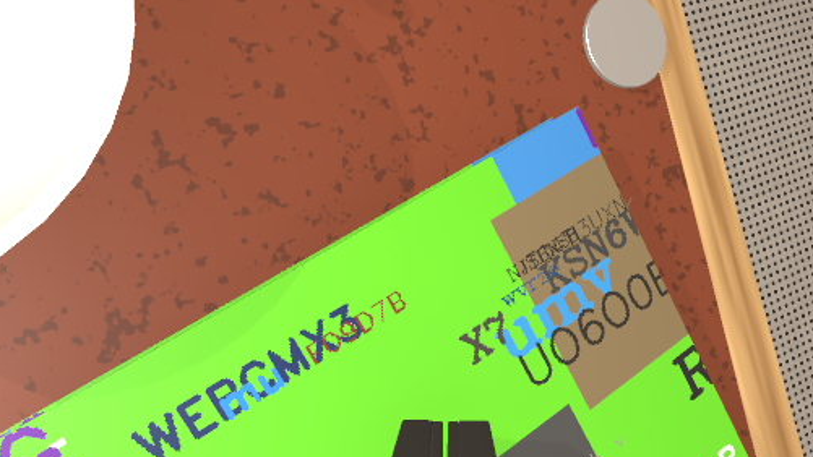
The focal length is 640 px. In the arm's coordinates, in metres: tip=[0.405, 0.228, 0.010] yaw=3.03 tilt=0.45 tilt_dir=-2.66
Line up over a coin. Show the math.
Coin: pixel (623, 39)
Where the gripper would land: (426, 435)
Gap right in the image ~ 0.060 m
Gap up in the image ~ 0.097 m
Image right, in the arm's axes = (cos(yaw), sin(yaw)) = (cos(3.03), sin(3.03)) = (-0.994, 0.111)
Image up, in the arm's axes = (-sin(yaw), cos(yaw)) = (-0.111, -0.994)
Move = gap right * image right + gap up * image up = 0.060 * (-0.994, 0.111) + 0.097 * (-0.111, -0.994) = (-0.070, -0.090) m
Goal = tip + move = (0.405, 0.228) + (-0.070, -0.090) = (0.335, 0.138) m
Distance to move = sqrt((-0.070)**2 + (-0.090)**2) = 0.114 m
Lined up already (within 0.02 m)? 0.114 >= 0.02, so no
